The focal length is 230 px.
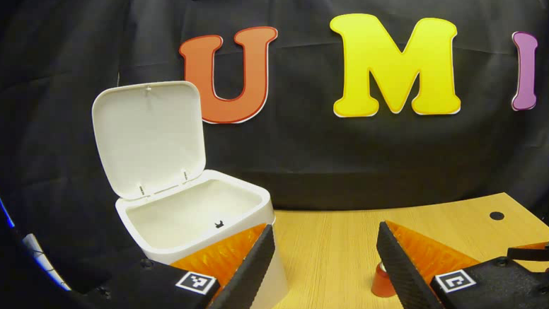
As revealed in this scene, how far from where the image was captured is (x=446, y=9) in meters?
0.364

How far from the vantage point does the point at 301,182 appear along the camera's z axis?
0.646 metres

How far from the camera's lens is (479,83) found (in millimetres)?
394

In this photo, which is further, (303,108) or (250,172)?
(250,172)

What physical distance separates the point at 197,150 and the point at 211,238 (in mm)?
215

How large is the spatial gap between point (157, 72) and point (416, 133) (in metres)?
0.795

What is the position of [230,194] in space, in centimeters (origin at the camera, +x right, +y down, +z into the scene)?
(-7.8, 7.8, 38.9)

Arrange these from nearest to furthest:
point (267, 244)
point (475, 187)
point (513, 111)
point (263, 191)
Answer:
point (267, 244) < point (263, 191) < point (513, 111) < point (475, 187)

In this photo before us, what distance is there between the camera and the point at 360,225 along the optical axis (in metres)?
0.593

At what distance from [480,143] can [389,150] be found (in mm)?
294

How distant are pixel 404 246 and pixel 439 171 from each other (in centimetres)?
57.8

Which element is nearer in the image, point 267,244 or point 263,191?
point 267,244

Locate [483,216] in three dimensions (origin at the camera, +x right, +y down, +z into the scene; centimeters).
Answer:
(60.0, 24.1, 44.0)

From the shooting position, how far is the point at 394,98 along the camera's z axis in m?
0.494

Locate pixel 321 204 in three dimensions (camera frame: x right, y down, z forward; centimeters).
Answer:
(13.9, 17.9, 67.6)

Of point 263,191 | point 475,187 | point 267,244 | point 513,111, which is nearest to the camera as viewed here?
point 267,244

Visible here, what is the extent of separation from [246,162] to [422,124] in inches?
19.66

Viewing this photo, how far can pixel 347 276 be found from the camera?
0.418 m

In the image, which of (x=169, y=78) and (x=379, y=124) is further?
(x=169, y=78)

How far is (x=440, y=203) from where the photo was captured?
572 millimetres

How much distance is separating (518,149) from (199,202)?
3.045ft

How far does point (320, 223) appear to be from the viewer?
63.6 cm

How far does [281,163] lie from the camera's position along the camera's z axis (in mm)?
634
